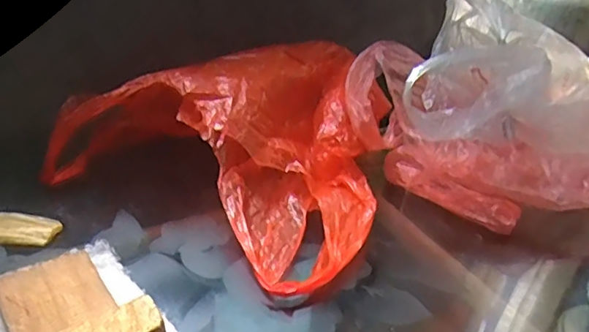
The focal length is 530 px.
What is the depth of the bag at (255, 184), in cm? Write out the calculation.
Opposite edges: (40, 178), (364, 178)
Real size ≈ 30.7 cm
Size in the image = 364 − 40 = 324 px
Distance = focal length × real size / size in the image = 530 × 30.7 / 324 = 50.2 cm
